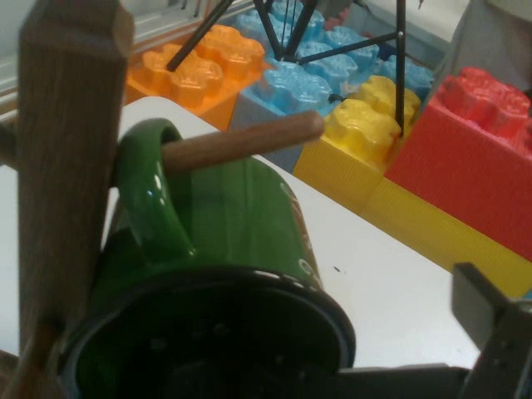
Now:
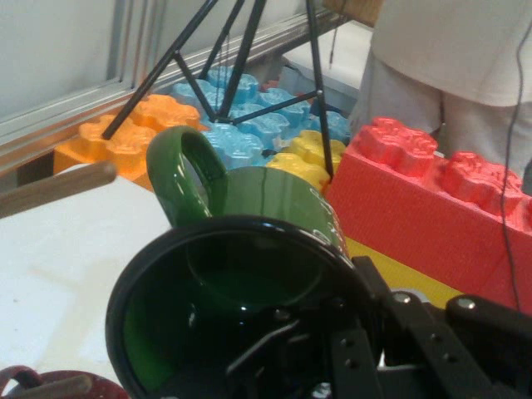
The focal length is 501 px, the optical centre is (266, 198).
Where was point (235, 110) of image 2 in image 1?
[301, 49]
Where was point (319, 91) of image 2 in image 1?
[400, 33]
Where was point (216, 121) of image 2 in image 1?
[282, 60]
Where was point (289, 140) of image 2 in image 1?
[357, 85]
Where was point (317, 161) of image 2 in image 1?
[387, 111]
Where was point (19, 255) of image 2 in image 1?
hidden
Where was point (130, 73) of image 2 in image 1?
[194, 0]
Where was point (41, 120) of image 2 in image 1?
hidden
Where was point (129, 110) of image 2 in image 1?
[195, 42]
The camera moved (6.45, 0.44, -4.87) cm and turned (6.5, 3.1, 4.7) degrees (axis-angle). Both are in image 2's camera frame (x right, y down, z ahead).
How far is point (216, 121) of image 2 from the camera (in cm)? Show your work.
Match in image 1: (282, 60)
Lens distortion: small
With the camera's turn undone = (282, 60) rotated by (-6.5, -3.1, -4.7) degrees = (246, 120)
Parallax in x = 246 - 216 = 30 px
Pixels from centre = 246 - 266 = -20 px
Depth = (focal length × move right - pixels from centre × move ahead) / parallax = (501 × 6.45 - (-20) × (-4.87)) / 30 = (3231.45 - 97.4) / 30 = 3134.05 / 30 = 104.5 cm
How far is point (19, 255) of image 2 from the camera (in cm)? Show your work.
Match in image 1: hidden, so can't triangulate
Estimated depth ≈ 54.3 cm
